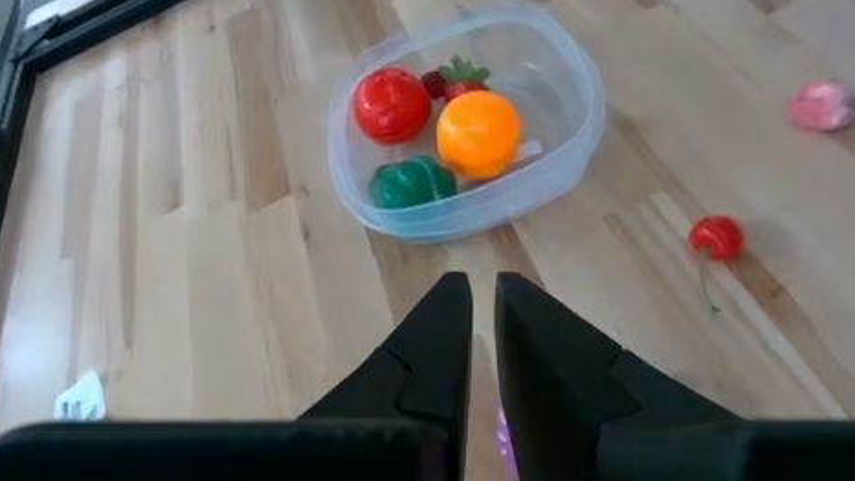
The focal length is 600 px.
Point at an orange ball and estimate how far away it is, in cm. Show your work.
Position in the image: (479, 127)
Edges: (437, 134), (520, 134)
Span in pixels = 520 − 437 = 83 px
Actual span ≈ 5.0 cm
Depth = focal length × actual span / span in pixels = 600 × 5.0 / 83 = 36.1 cm
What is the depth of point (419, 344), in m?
0.076
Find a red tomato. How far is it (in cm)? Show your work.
Position in the image: (389, 101)
Edges: (374, 72), (408, 140)
Span in pixels = √((408 − 374)² + (140 − 72)²) = 76 px
Actual span ≈ 5.3 cm
Depth = focal length × actual span / span in pixels = 600 × 5.3 / 76 = 41.8 cm
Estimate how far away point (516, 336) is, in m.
0.086
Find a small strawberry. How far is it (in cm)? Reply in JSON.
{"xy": [463, 76], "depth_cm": 42.0}
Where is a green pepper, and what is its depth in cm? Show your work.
Position in the image: (415, 182)
Edges: (369, 192), (451, 172)
Span in pixels = √((451 − 369)² + (192 − 172)²) = 84 px
Actual span ≈ 5.2 cm
Depth = focal length × actual span / span in pixels = 600 × 5.2 / 84 = 37.1 cm
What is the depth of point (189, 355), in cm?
37.8
